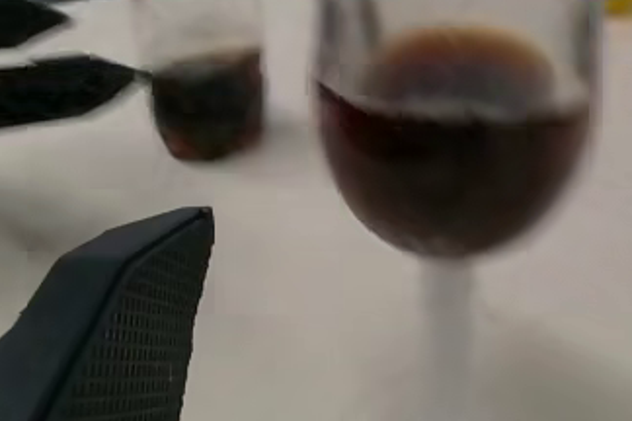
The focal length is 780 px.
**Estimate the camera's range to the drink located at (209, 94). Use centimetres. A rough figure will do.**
It's about 41 cm away.

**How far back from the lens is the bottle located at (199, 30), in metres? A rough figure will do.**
Around 0.40 m.

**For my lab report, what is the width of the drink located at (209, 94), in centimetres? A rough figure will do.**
I'd estimate 6 cm.

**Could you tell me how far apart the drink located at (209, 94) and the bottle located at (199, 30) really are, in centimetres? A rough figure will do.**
It comes to 4 cm.

